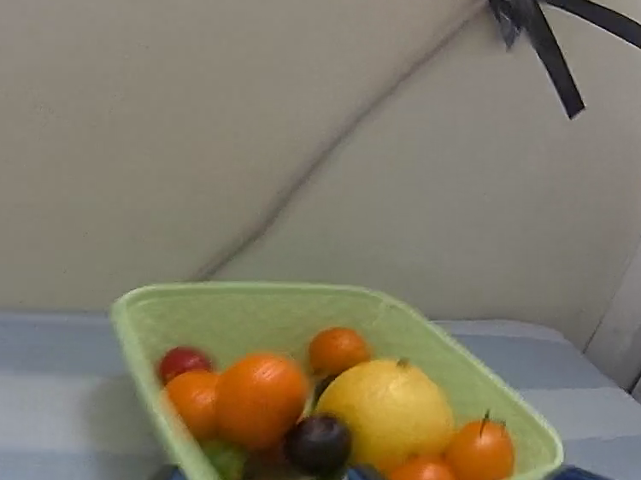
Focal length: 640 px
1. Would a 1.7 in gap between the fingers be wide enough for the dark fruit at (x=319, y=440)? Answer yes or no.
Yes.
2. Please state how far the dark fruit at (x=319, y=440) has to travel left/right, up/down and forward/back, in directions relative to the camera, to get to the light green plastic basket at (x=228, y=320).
Left by 1.6 in, up by 1.9 in, forward by 3.5 in.
